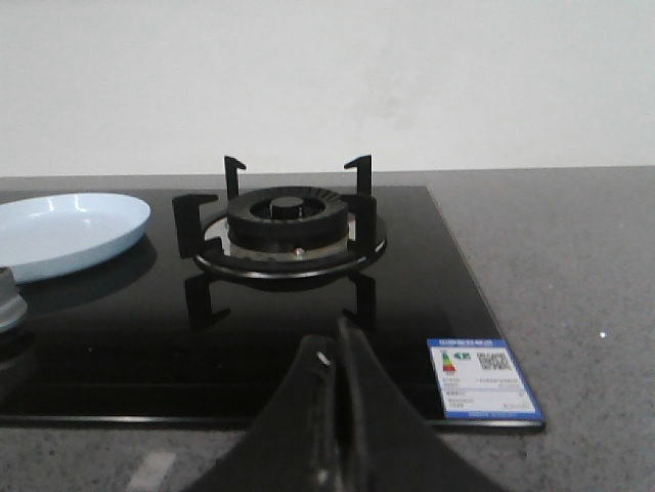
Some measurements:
Out of the surface at 498,396 and the surface at 431,54, closest to the camera is the surface at 498,396.
Given the surface at 647,139 and the surface at 253,372, the farther one from the lens is the surface at 647,139.
In terms of distance to the camera, between the surface at 474,283 and the surface at 23,37 the larger belongs to the surface at 23,37.
The depth of the surface at 183,252 is 405 millimeters.
